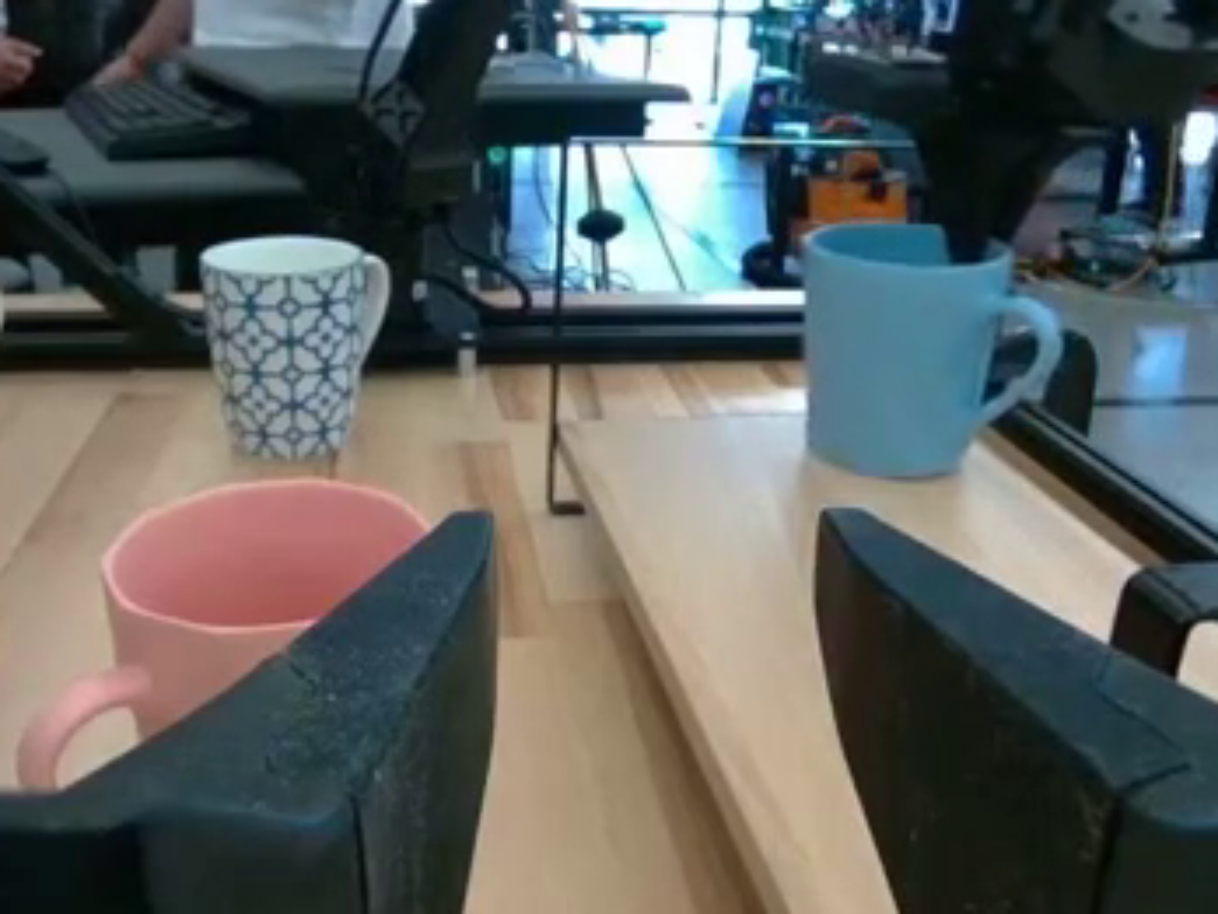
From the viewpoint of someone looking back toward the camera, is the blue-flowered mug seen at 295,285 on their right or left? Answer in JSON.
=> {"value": "right"}
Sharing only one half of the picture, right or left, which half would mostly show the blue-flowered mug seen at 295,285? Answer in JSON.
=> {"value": "left"}
